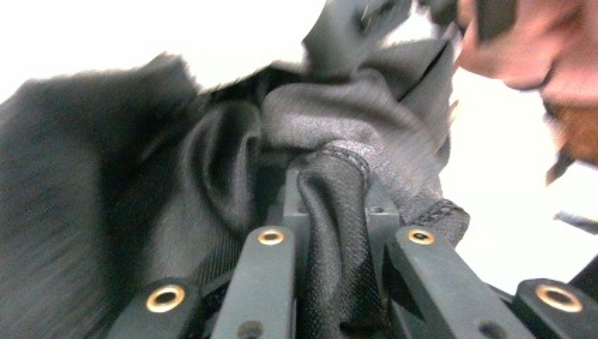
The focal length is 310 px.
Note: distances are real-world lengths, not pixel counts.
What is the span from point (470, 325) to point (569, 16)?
0.136 metres

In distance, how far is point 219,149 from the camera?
131 millimetres

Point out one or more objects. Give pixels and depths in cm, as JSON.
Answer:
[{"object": "fabric", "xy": [336, 212], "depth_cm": 9.0}]

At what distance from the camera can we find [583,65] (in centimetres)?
13.4

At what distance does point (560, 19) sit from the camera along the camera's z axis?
12.0 cm

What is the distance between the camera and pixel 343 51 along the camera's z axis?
0.106m

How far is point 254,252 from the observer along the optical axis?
0.071m

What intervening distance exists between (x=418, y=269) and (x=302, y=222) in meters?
0.033

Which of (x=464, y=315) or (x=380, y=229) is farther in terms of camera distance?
(x=380, y=229)

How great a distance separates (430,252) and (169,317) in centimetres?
5.6

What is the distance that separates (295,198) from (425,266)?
0.134ft

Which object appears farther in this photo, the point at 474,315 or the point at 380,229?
the point at 380,229

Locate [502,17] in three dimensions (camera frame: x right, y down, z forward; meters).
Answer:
(0.080, -0.060, 0.119)

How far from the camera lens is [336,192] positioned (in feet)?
0.290

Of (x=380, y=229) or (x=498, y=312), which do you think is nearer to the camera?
(x=498, y=312)

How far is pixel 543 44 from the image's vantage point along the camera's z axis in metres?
0.128

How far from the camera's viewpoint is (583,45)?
0.129 meters

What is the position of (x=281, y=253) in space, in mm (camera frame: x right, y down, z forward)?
(-4, 19, 71)
